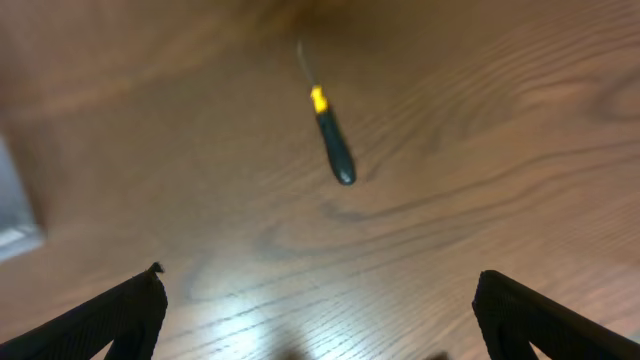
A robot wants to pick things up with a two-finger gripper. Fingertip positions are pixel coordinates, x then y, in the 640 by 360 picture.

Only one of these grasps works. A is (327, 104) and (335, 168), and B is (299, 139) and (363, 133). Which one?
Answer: B

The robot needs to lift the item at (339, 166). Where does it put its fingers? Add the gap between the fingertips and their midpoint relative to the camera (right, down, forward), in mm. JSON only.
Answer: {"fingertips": [[313, 143], [349, 130]], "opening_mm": 39, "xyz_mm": [15, -41, 329]}

